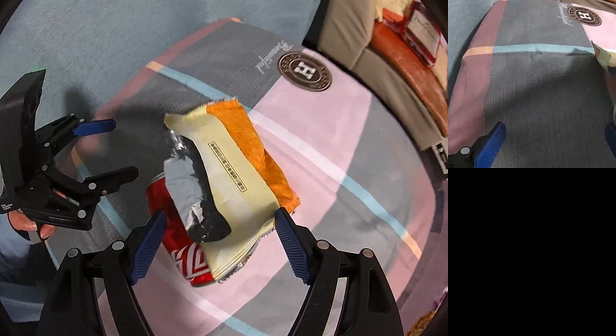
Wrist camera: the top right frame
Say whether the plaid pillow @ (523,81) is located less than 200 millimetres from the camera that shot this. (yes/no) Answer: Yes
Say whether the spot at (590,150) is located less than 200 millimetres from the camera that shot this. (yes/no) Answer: Yes
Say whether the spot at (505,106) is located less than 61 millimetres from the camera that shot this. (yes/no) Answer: No
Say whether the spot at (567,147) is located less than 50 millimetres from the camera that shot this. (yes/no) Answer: No
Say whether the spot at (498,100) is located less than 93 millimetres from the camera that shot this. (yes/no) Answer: No
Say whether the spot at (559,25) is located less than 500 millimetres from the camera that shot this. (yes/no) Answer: Yes
